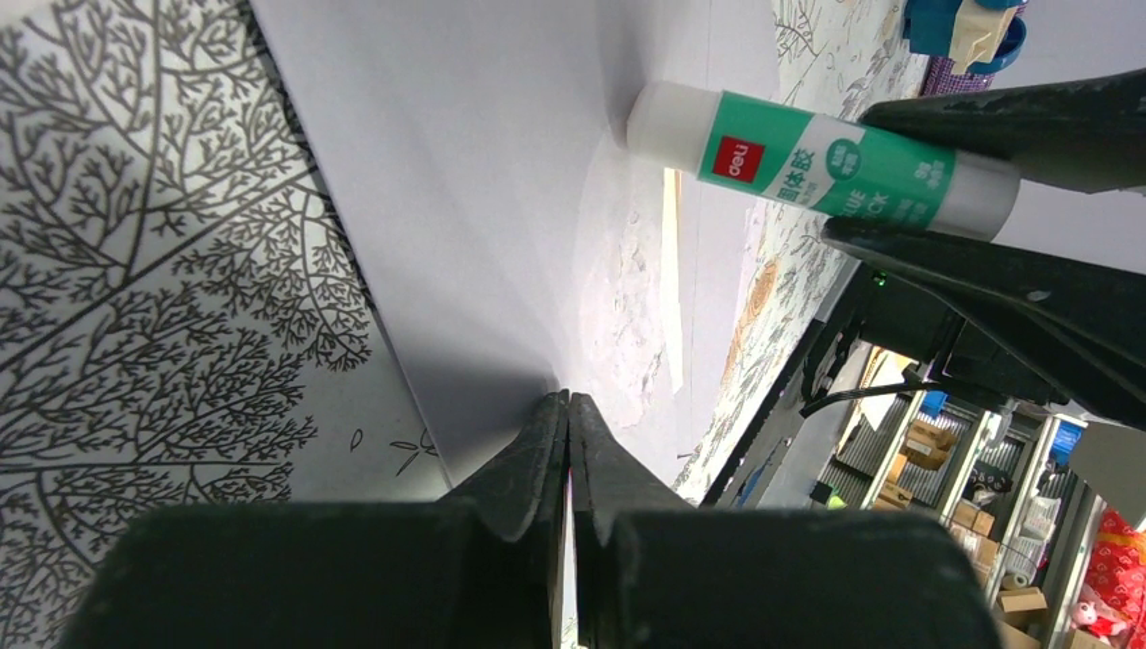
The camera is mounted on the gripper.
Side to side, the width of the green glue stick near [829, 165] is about 2 cm.
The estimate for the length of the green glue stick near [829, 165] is 8 cm.
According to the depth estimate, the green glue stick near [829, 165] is 12 cm from the camera.
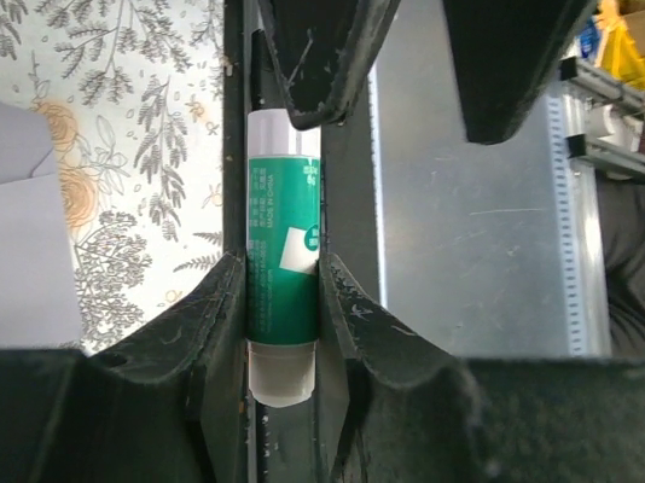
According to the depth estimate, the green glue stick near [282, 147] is 13 cm from the camera.
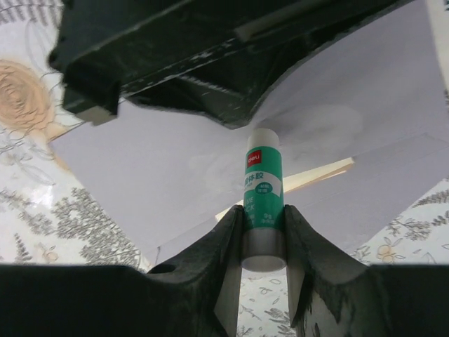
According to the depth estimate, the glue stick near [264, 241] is 12 cm from the camera.
